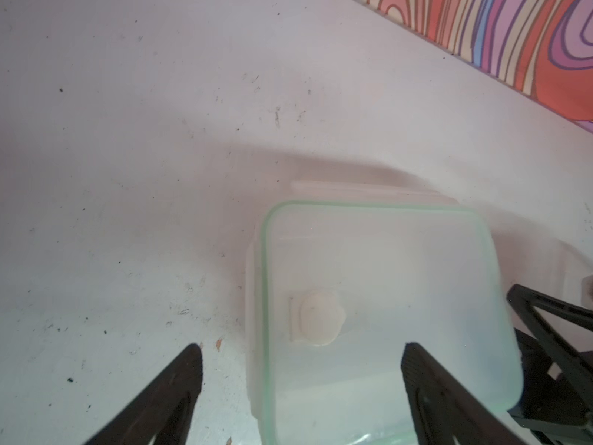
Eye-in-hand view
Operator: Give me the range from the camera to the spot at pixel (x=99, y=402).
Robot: 6.5 inches
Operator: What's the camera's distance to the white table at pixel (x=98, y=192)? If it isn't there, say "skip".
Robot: 7.5 inches
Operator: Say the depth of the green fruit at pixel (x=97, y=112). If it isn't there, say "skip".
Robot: skip
